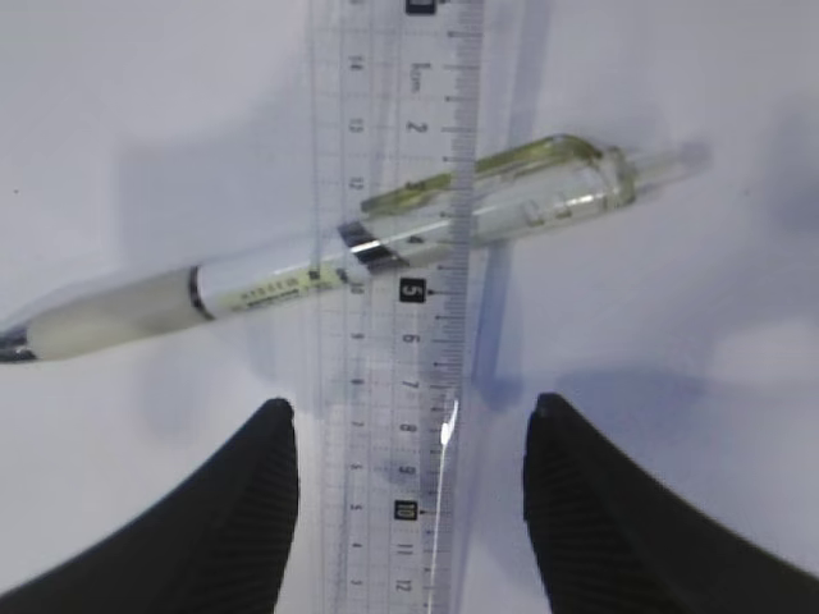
Operator: Am I supposed to move up or down in my camera frame to point at the ruler? Format: JSON
Robot: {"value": "up"}
Operator: remaining TCP advance to the ruler? In centimeters, please. Format: JSON
Robot: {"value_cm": 1.5}
